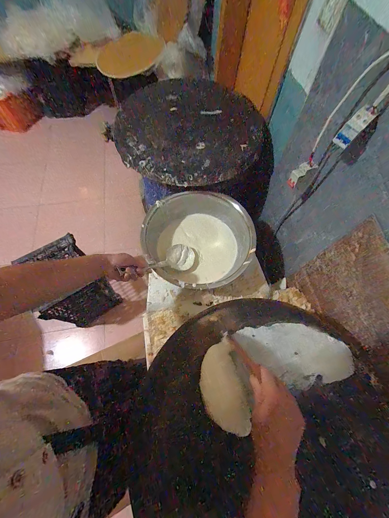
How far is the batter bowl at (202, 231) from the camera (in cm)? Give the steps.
Edge pixels: (140, 240), (256, 240)
Physical span ≈ 45.4 cm
Span in pixels = 256 − 140 = 116 px
Focal length ≈ 210 px
Depth = focal length × physical span / span in pixels = 210 × 45.4 / 116 = 82.2 cm
